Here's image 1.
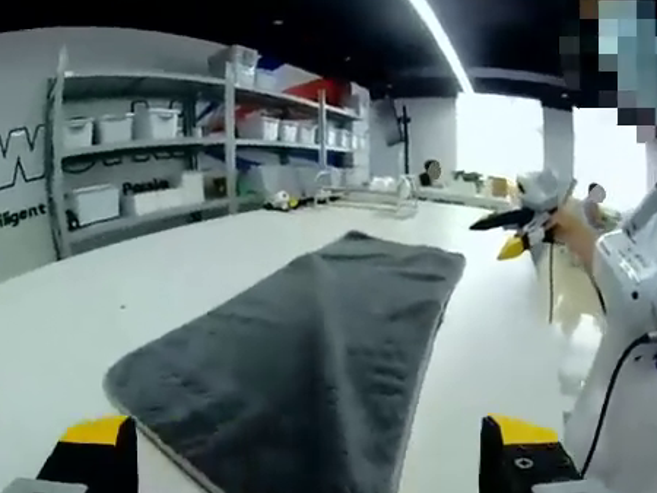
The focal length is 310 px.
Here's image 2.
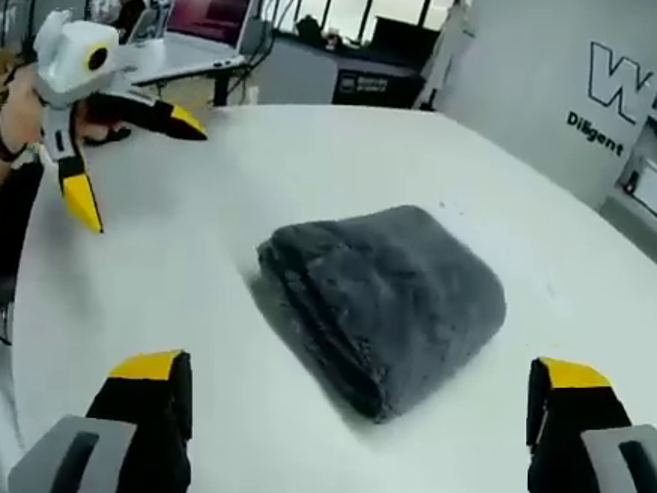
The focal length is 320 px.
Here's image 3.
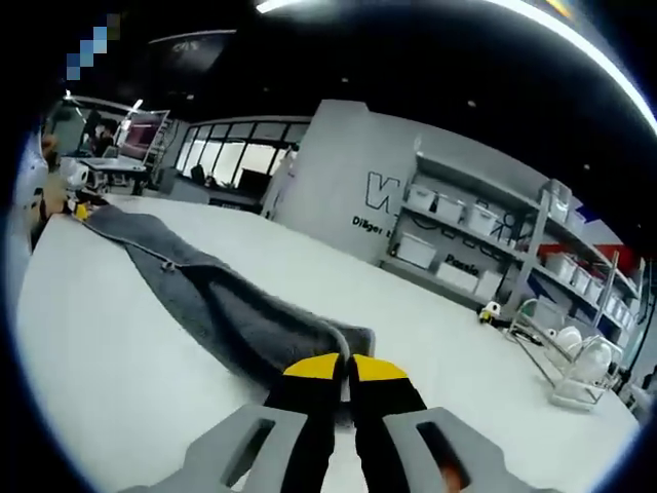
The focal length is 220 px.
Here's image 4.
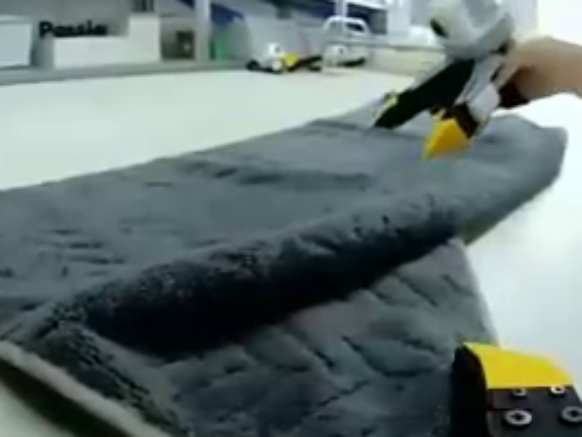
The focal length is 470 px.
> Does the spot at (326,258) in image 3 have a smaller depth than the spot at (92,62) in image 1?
yes
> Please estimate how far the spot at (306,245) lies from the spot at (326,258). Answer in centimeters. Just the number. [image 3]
13.5
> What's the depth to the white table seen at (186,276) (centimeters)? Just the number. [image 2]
28.8
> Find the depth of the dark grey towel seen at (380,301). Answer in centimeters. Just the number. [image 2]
22.5
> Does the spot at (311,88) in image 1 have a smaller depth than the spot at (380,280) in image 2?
no
